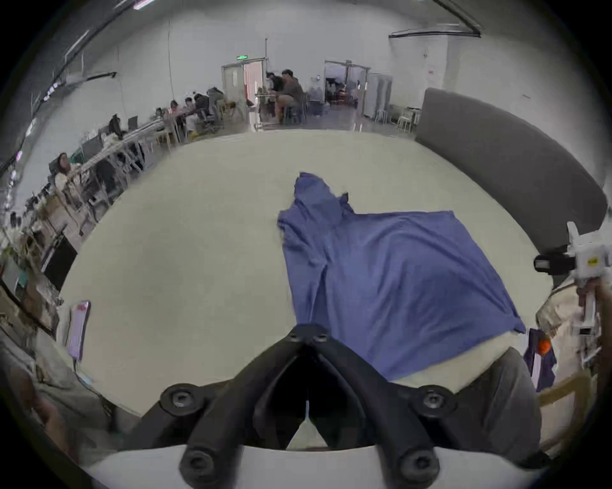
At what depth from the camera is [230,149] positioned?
832mm

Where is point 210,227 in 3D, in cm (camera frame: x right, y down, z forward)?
(-23.3, -4.3, 40.5)

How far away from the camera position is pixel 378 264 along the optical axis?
333 mm

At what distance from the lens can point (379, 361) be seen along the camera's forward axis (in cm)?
21.3

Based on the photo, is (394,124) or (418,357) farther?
(394,124)

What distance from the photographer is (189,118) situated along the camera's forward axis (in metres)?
2.96

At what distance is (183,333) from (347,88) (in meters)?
8.45

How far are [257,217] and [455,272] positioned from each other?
1.603 ft

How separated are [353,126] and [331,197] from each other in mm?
4675

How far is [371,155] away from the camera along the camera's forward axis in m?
0.79

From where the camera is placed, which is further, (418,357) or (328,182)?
(328,182)

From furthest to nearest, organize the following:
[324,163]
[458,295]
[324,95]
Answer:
[324,95] > [324,163] > [458,295]

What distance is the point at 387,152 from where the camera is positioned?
0.86m

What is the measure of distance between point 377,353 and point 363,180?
531mm

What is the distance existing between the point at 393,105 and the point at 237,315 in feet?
26.54

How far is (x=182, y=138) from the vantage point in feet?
11.29

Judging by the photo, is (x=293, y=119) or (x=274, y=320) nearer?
(x=274, y=320)

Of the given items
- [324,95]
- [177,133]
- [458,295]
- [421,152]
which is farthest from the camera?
[324,95]

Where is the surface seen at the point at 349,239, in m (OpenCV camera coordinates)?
(0.089, -0.011, 0.370)

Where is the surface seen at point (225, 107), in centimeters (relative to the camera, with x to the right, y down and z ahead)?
(-226.7, -386.8, 378.3)

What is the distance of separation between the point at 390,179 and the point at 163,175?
1011 mm

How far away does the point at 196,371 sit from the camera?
0.20m

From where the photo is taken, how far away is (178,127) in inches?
127.76
